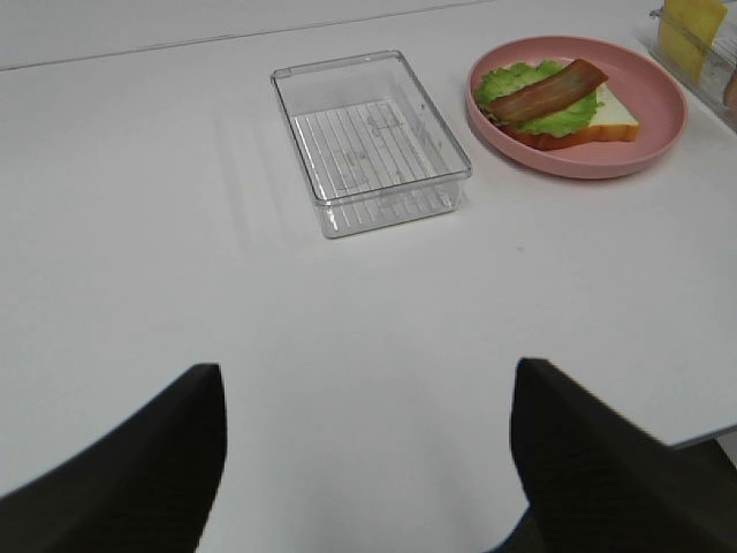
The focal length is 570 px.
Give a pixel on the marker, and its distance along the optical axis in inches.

I'd need a view that shows the marker, and this one doesn't.

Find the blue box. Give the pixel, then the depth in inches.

This photo doesn't show any blue box.

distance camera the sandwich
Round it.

approximately 21 inches

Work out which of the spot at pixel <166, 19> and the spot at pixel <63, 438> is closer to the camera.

the spot at pixel <63, 438>

